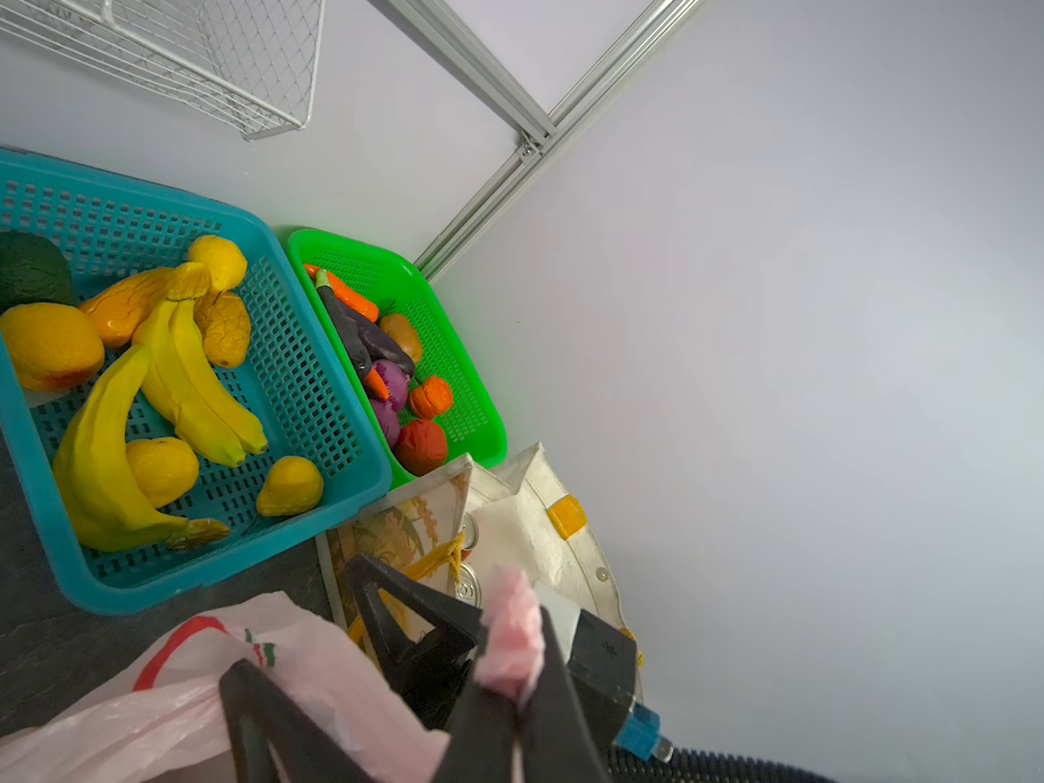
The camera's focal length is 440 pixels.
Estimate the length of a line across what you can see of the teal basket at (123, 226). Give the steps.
Physical span ≈ 35.9 cm
Edges: (93, 169), (241, 570)
Apparent span = √((241 − 93)² + (570 − 169)²) = 427 px
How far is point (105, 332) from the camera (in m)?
0.393
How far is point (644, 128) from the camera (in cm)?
63.9
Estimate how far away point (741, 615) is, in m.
0.610
